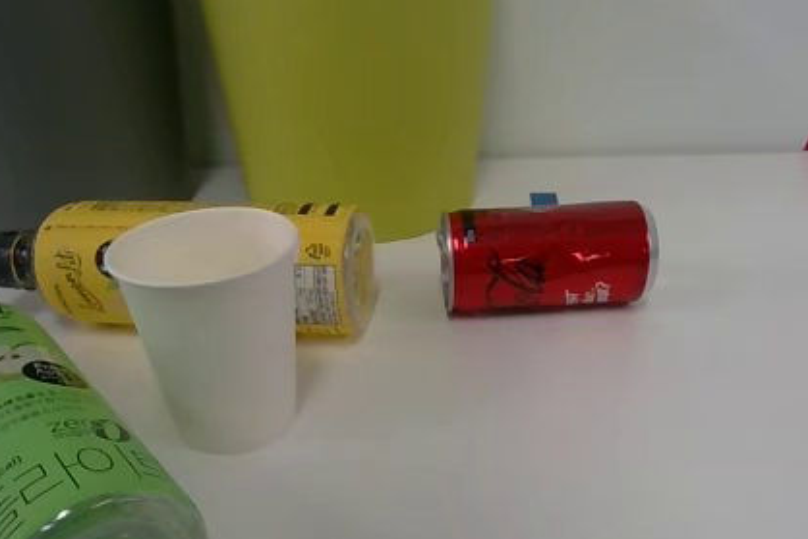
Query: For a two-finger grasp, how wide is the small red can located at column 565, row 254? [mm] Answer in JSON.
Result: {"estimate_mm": 51}
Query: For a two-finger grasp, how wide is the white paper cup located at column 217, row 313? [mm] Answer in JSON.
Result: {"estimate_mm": 59}
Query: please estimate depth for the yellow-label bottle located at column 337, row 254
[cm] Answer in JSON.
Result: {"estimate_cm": 34.7}
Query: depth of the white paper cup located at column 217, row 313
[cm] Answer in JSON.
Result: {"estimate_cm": 26.4}
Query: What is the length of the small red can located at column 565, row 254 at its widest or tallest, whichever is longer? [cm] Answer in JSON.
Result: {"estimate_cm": 10.7}
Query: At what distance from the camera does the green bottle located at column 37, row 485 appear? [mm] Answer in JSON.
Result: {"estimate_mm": 200}
